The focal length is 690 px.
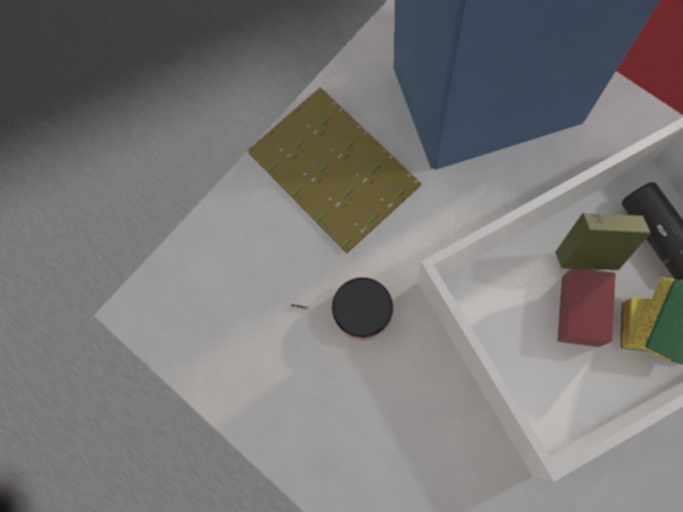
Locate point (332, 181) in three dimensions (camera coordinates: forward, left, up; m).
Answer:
(1.016, 0.013, 0.110)

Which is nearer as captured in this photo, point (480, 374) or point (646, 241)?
point (480, 374)

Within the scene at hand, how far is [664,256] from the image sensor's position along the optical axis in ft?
3.051

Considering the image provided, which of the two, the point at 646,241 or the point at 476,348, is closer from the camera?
the point at 476,348

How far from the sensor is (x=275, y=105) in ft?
5.796

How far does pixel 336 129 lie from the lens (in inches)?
40.86

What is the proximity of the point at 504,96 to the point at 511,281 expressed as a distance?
0.868 ft

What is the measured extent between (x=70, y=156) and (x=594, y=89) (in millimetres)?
1340

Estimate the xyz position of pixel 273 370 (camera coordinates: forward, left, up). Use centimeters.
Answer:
(96.0, 9.5, -16.0)

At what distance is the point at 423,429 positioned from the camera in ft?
3.041

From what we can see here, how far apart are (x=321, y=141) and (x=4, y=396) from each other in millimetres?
1083

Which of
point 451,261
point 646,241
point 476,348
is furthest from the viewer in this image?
point 646,241

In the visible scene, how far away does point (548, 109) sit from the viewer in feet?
3.053

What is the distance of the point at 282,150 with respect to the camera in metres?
1.034

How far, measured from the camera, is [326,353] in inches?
37.86

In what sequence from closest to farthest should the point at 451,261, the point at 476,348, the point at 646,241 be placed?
the point at 476,348 < the point at 451,261 < the point at 646,241

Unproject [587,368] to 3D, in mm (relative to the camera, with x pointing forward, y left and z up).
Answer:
(931, -333, -153)

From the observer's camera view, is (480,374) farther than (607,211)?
No

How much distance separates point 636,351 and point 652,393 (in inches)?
2.27

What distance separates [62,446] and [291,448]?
0.882m

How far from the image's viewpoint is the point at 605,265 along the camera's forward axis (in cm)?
90.8

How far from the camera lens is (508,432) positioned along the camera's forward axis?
905 millimetres

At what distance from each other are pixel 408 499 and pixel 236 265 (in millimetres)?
404
